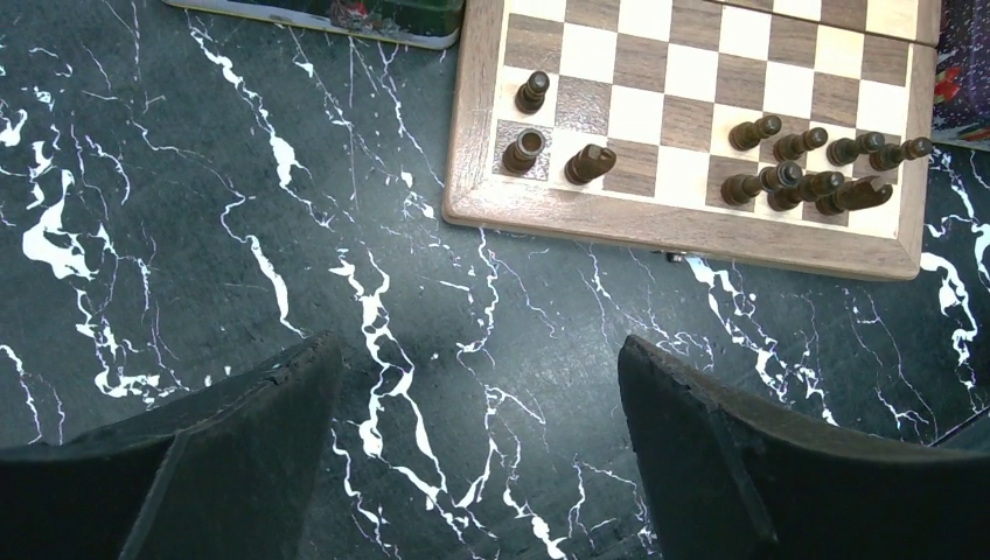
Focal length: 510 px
Please find the distance between the dark pawn @ <747, 133> and the gripper's fingertips.
(1) 21.8 cm
(2) 5.2 cm
(3) 44.7 cm
(4) 10.7 cm
1
What is the current distance between the fingertips and the board @ <668, 69>?
(1) 21.9 cm
(2) 43.9 cm
(3) 176.4 cm
(4) 88.0 cm
1
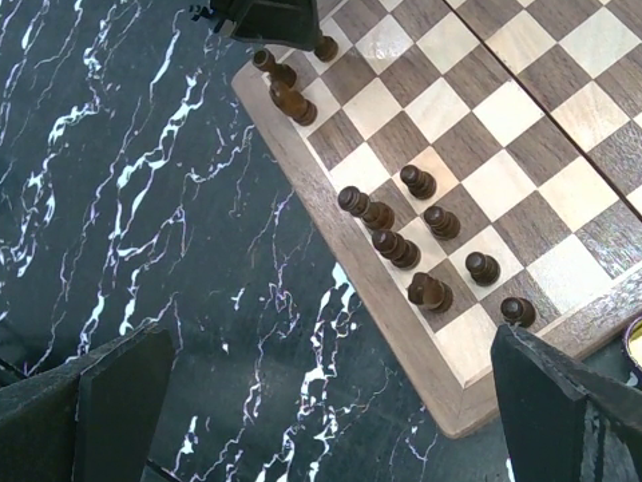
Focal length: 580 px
Please find the distance between the board @ <417, 97> and the gripper's fingertips.
(1) 23.5 cm
(2) 43.3 cm
1
What is the current distance between the fingertips and the dark pawn @ <393, 247>?
(1) 9.1 cm
(2) 15.7 cm
2
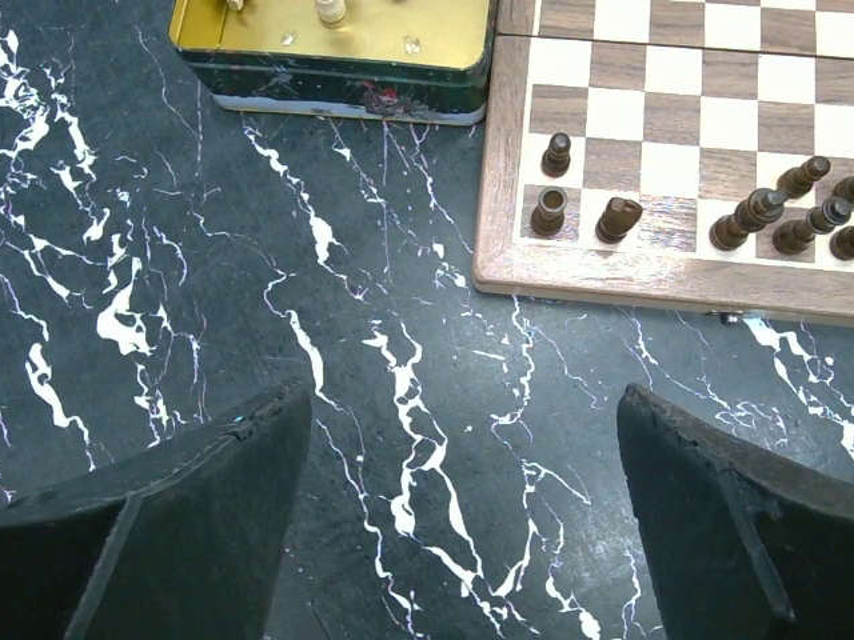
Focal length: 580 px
Please find the distance between the board @ <687, 120> and the gripper's fingertips.
(1) 13.8 cm
(2) 23.9 cm
2
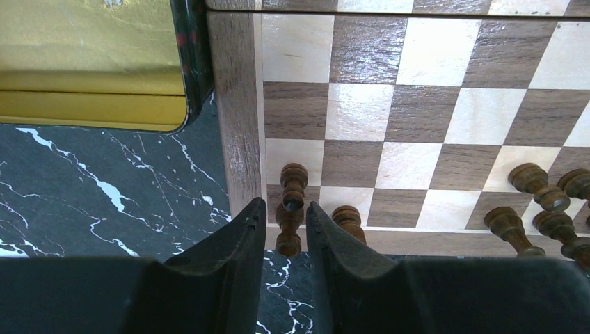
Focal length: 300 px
Please find the distance between the dark pawn @ <527, 177> and the gripper's fingertips.
(1) 7.9 cm
(2) 12.7 cm
2
